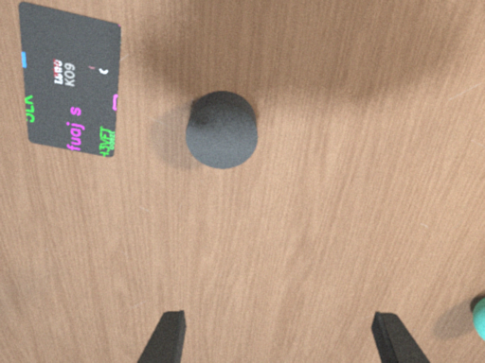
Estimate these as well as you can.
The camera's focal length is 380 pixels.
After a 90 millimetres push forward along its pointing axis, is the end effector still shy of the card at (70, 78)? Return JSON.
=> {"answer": true}
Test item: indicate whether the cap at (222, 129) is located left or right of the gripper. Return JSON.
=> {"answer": "left"}
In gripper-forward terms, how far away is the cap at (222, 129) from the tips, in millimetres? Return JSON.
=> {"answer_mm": 115}
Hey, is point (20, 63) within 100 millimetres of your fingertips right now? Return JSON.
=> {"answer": false}
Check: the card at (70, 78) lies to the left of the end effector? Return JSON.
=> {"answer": true}
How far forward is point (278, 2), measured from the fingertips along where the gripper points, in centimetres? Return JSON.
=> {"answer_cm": 13.8}
